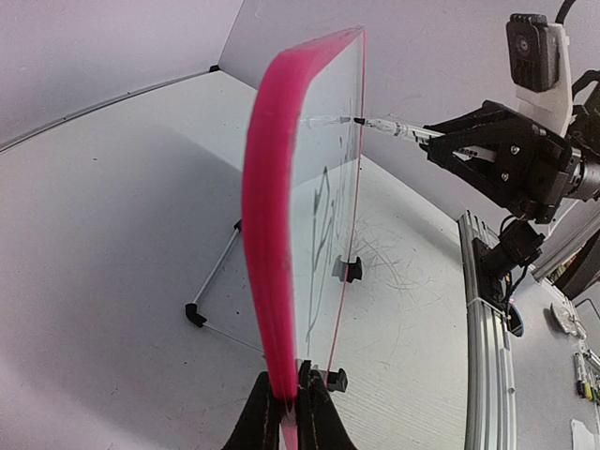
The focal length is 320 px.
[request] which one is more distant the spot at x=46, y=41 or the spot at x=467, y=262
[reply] spot at x=467, y=262
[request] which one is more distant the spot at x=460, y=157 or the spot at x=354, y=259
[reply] spot at x=354, y=259
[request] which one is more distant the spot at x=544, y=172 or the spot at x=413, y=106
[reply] spot at x=413, y=106
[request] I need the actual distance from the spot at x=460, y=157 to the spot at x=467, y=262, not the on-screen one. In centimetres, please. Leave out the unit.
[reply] 47.9
